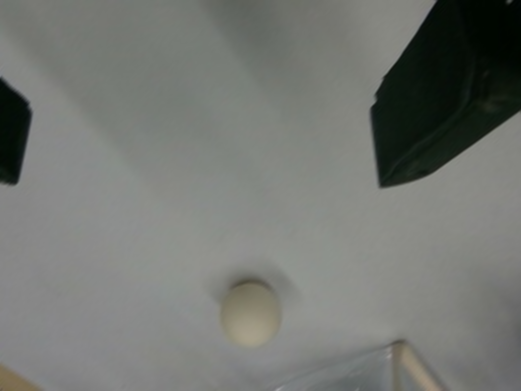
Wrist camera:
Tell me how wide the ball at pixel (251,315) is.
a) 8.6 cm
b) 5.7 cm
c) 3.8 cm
c

